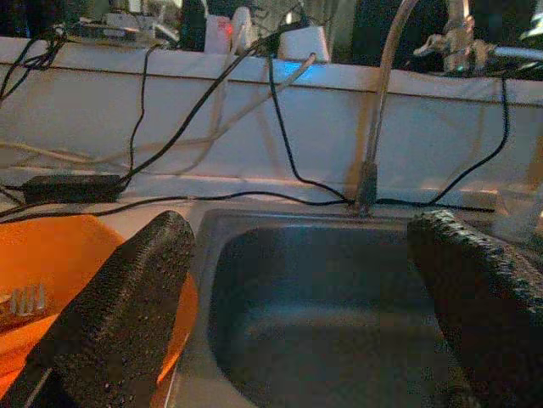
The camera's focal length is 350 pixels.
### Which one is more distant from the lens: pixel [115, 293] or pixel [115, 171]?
Pixel [115, 171]

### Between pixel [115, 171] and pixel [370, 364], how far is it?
Approximately 49.7 cm

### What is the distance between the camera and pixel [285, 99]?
Approximately 54.7 cm

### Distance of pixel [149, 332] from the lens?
Approximately 7.2 cm

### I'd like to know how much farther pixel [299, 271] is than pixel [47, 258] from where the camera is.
Approximately 22.9 cm

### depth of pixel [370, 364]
Approximately 50.1 cm

